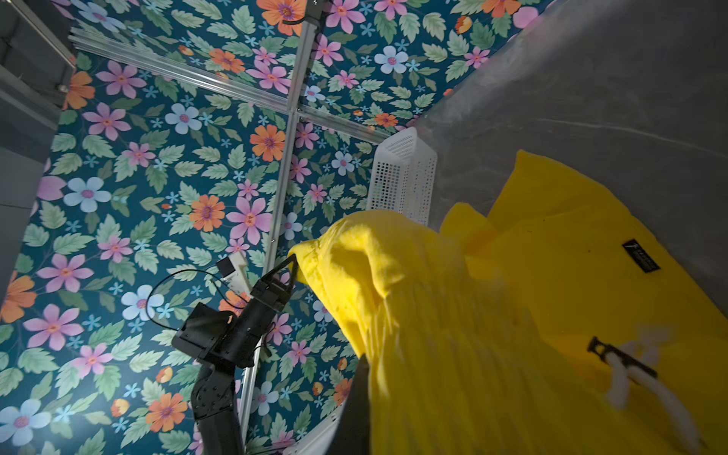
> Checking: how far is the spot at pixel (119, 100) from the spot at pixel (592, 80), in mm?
1105 mm
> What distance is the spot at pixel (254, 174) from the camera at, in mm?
842 mm
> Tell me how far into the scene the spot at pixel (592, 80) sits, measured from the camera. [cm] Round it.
39 cm
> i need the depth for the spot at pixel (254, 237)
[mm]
825 mm
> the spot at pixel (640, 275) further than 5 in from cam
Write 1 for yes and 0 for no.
1
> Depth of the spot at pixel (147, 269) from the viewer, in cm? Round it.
70 cm
